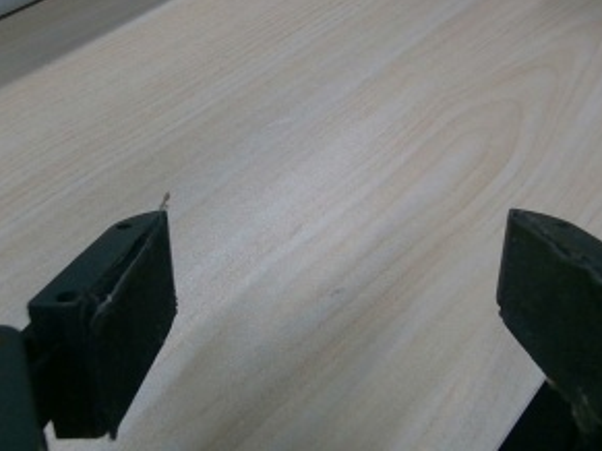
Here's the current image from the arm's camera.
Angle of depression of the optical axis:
64 degrees
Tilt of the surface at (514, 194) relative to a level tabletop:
0 degrees
